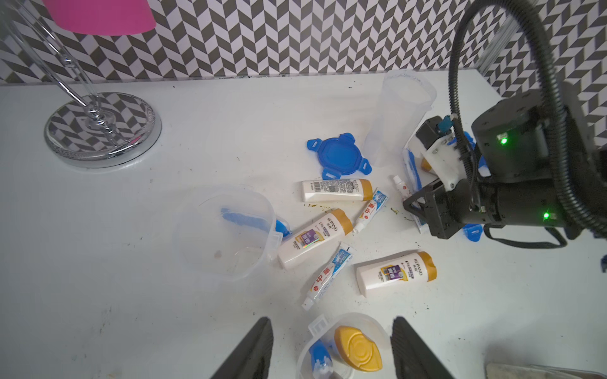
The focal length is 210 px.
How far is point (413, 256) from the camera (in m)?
0.32
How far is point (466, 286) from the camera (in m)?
0.33
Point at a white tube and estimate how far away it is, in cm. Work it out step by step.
Pixel: (342, 257)
Opposite edges: (305, 309), (349, 246)
Span in the image = sqrt((349 - 305)^2 + (309 - 246)^2) = 77 px
Real span ≈ 10.4 cm
Depth = focal length * real span / span in the image = 210 * 10.4 / 77 = 28.4 cm
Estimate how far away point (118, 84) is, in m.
0.42
